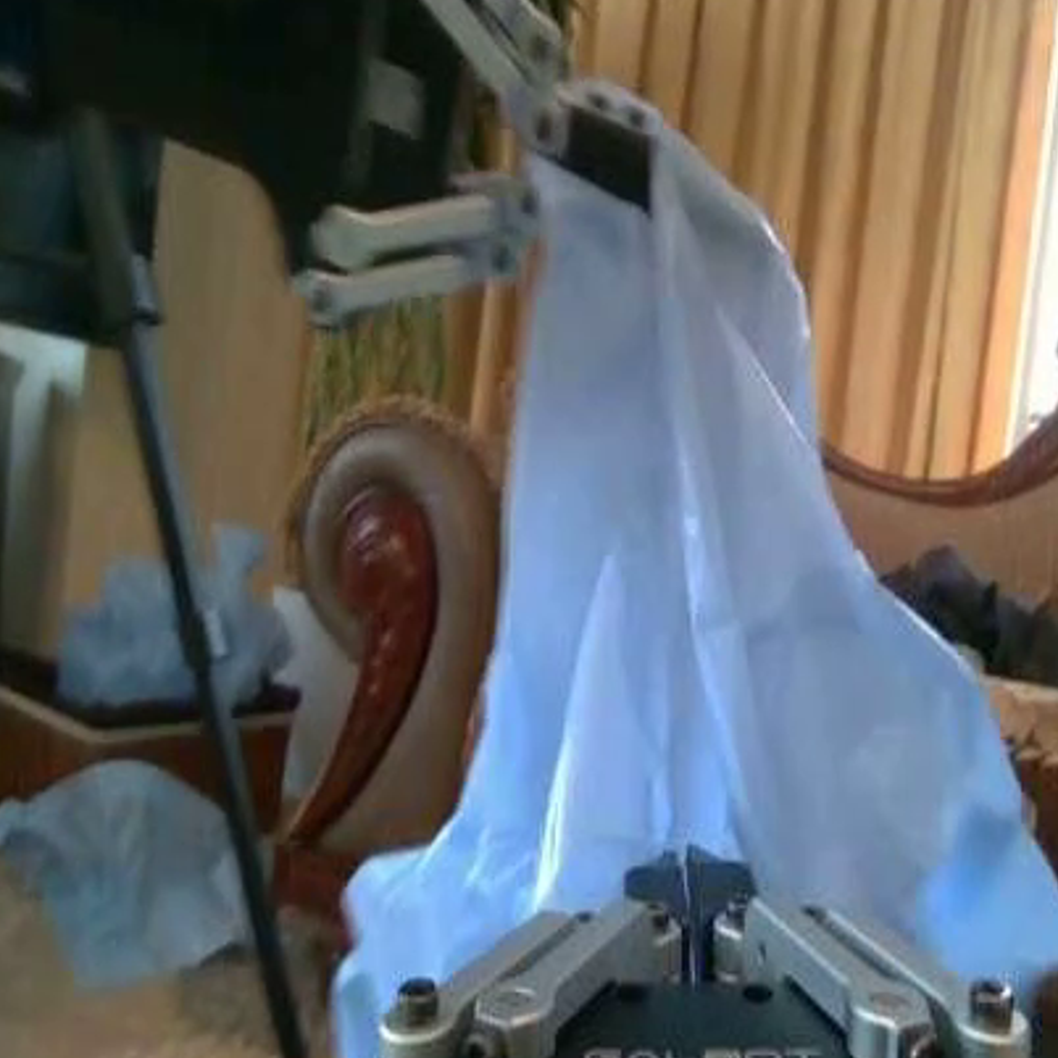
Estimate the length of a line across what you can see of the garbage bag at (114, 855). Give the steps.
Actual size ≈ 29.0 cm
Opposite edges: (82, 773), (161, 974)
Size in pixels = sqrt((161 - 82)^2 + (974 - 773)^2) = 216 px
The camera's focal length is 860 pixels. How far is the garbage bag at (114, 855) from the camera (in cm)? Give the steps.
Depth = focal length * actual size / size in pixels = 860 * 29.0 / 216 = 115.5 cm
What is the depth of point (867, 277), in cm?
242.0
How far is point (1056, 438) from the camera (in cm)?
175.2
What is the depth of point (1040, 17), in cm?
222.9
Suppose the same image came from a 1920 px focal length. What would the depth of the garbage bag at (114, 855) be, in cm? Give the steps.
Depth = focal length * actual size / size in pixels = 1920 * 29.0 / 216 = 257.8 cm
